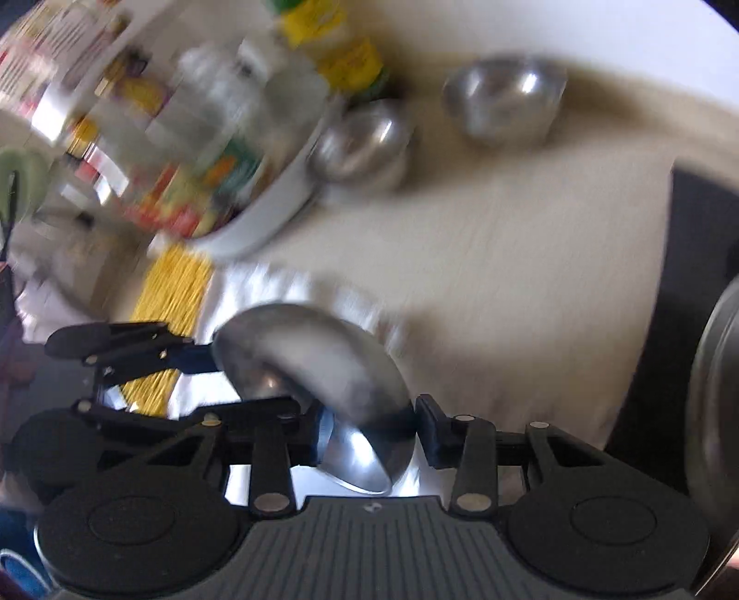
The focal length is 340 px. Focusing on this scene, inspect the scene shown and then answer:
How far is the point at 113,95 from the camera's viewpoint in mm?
195

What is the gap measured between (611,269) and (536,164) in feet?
0.37

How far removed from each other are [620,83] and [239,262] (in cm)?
46.2

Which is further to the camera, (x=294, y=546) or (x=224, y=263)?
(x=224, y=263)

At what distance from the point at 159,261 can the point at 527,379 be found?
576 millimetres

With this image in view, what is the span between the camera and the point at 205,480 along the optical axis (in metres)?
0.06

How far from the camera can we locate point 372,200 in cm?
32.9

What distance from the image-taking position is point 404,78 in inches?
13.65

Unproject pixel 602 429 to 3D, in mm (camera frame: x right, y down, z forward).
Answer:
(143, 69, 171)

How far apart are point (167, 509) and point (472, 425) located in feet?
0.26

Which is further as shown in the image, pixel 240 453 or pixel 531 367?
pixel 531 367

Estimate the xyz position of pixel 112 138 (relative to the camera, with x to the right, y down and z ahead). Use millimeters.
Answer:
(-256, -179, 234)

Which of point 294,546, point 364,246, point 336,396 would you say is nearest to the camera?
point 294,546

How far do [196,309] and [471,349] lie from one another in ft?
1.10

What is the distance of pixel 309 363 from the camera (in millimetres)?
113

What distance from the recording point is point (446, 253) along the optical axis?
0.27m

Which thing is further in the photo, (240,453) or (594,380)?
(594,380)

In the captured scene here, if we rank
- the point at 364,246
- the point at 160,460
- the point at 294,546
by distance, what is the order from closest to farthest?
1. the point at 294,546
2. the point at 160,460
3. the point at 364,246

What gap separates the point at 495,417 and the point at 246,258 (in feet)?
1.08

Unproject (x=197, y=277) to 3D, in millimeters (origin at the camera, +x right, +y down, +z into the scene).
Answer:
(-231, -55, 420)

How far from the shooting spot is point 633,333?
0.586 feet

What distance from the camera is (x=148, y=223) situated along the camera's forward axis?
350 mm

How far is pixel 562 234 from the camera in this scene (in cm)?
22.4
